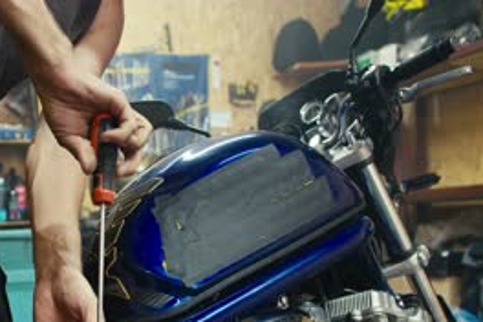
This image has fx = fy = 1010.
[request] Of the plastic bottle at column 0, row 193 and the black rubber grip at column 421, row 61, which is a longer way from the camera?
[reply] plastic bottle
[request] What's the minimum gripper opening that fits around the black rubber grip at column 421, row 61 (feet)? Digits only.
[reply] 0.1
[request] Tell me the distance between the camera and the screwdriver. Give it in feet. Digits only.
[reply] 4.4
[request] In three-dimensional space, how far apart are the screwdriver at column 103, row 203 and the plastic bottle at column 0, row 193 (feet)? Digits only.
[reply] 8.1
